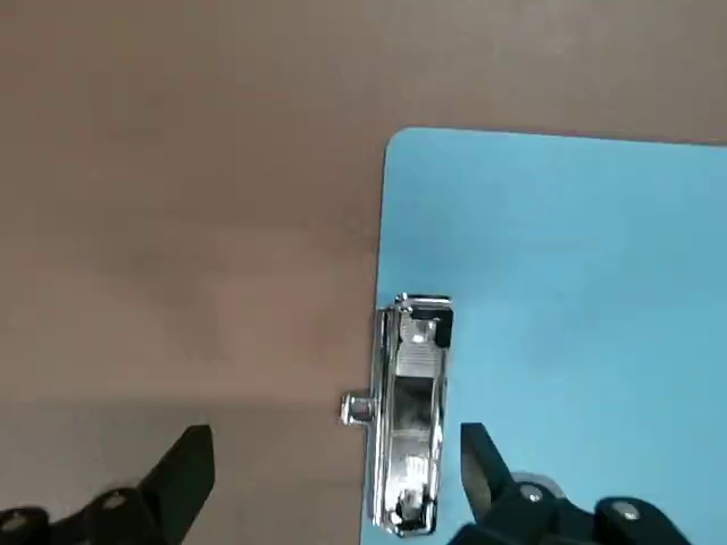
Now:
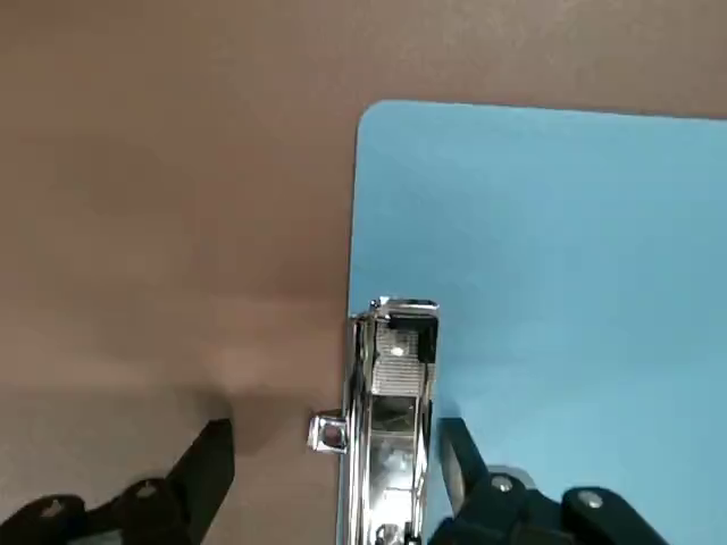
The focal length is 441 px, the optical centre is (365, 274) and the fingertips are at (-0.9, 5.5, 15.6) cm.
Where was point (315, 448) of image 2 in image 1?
[346, 422]
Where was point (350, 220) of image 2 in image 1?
[378, 229]
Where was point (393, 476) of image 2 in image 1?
[413, 446]
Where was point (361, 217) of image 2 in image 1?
[388, 226]
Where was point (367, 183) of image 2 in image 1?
[394, 197]
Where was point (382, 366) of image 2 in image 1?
[404, 351]
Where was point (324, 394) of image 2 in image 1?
[353, 376]
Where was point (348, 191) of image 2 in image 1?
[375, 204]
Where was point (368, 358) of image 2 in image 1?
[393, 343]
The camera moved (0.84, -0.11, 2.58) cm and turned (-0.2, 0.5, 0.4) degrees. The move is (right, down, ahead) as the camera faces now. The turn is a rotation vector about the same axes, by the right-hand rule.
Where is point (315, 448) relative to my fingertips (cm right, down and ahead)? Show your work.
In image 1: (346, 422)
Lens distortion: small
With the camera's turn undone = (346, 422) rotated by (0.2, -0.5, -0.4) degrees = (343, 420)
Parallax in x = 343 - 315 = 28 px
Pixels from centre = 343 - 365 = -22 px
Depth = (focal length * move right - pixels from centre * move ahead) / parallax = (441 * 0.84 - (-22) * 2.58) / 28 = (370.44 - (-56.76)) / 28 = 427.2 / 28 = 15.3 cm
Right of the camera = (x - centre x) * depth / focal length = (315 - 365) * 15.3 / 441 = -1.7 cm
Down from the camera = (y - centre y) * depth / focal length = (448 - 274) * 15.3 / 441 = 6.0 cm
Offset = (right, down, depth) - fingertips = (-1.7, 6.0, 15.3) - (-0.9, 5.5, 15.6) = (-0.8, 0.5, -0.3) cm
Between the fingers? yes
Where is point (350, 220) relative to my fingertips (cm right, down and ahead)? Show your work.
In image 1: (378, 229)
Lens distortion: small
With the camera's turn undone = (378, 229) rotated by (0.2, -0.5, -0.4) degrees = (374, 227)
Parallax in x = 374 - 350 = 24 px
Pixels from centre = 374 - 365 = 9 px
Depth = (focal length * move right - pixels from centre * move ahead) / parallax = (441 * 0.84 - 9 * 2.58) / 24 = (370.44 - 23.22) / 24 = 347.22 / 24 = 14.5 cm
Right of the camera = (x - centre x) * depth / focal length = (350 - 365) * 14.5 / 441 = -0.5 cm
Down from the camera = (y - centre y) * depth / focal length = (220 - 274) * 14.5 / 441 = -1.8 cm
Offset = (right, down, depth) - fingertips = (-0.5, -1.8, 14.5) - (-0.9, 5.5, 15.6) = (0.4, -7.3, -1.1) cm
Between the fingers? no
